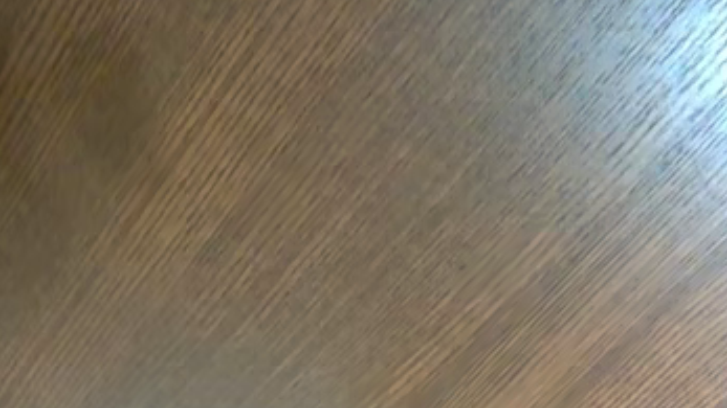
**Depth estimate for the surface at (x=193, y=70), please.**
Approximately 195 millimetres

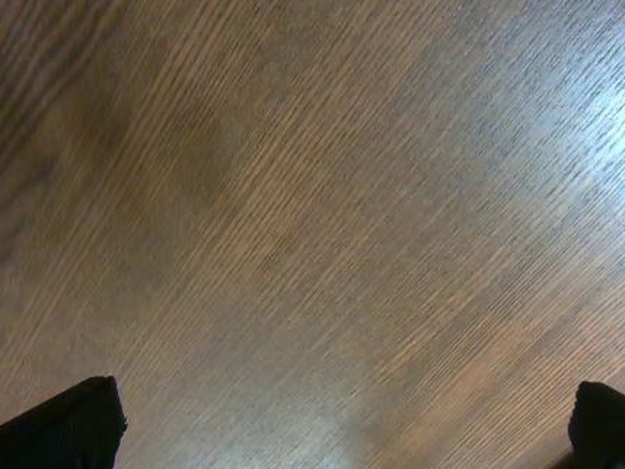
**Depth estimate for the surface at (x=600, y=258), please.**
Approximately 215 millimetres

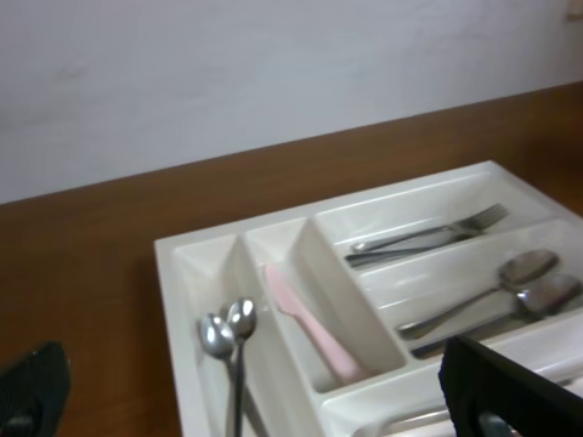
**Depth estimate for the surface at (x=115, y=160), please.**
Approximately 595 millimetres

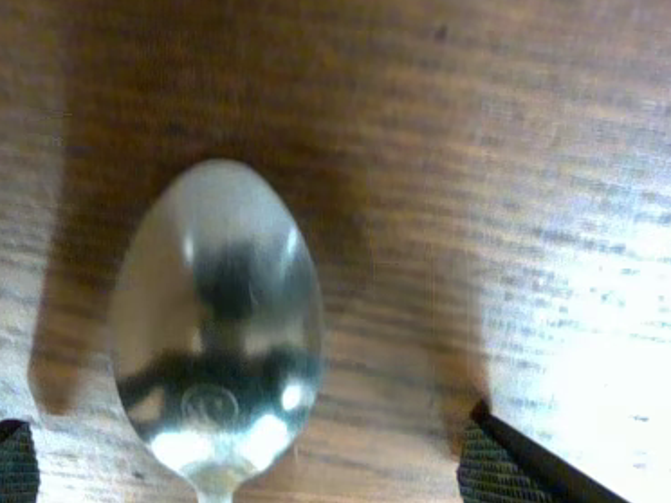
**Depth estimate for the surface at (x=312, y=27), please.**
Approximately 65 millimetres

